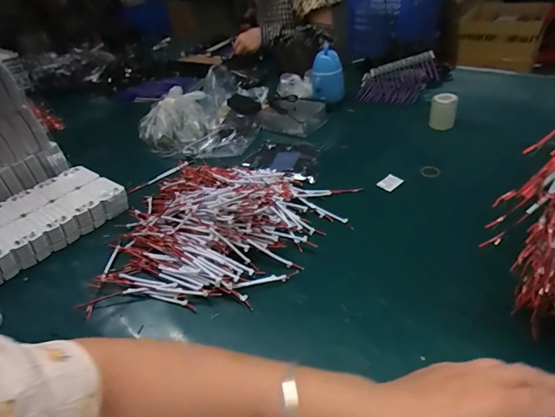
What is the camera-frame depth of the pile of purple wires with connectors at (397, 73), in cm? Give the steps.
Edges: (356, 96), (437, 72)
Real span parallel to the image plane ~ 22.6 cm
Apparent span = sqrt((437 - 356)**2 + (96 - 72)**2) = 84 px
Focal length ~ 360 px
Depth = focal length * real span / apparent span = 360 * 22.6 / 84 = 96.9 cm
